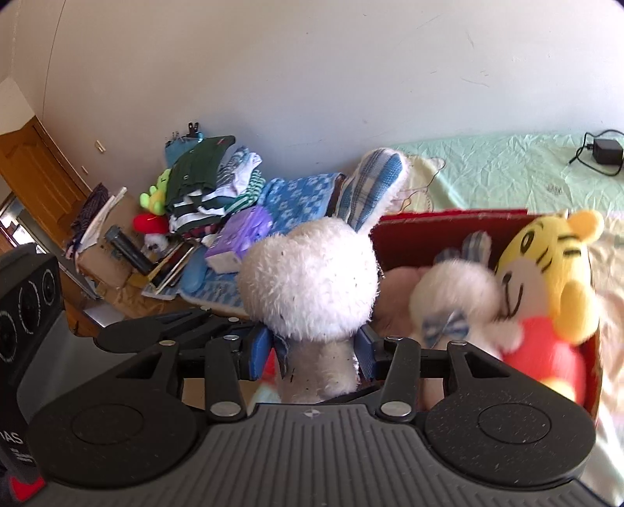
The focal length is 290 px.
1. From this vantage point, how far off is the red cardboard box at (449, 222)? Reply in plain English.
The camera sees the red cardboard box at (449, 222) at a depth of 10.5 in.
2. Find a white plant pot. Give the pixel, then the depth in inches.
No white plant pot in view, so I can't say.
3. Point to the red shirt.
(545, 351)
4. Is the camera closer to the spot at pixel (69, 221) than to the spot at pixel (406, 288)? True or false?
False
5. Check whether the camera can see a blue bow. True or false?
True
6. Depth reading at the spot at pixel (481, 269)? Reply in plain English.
The spot at pixel (481, 269) lies at roughly 8.0 in from the camera.
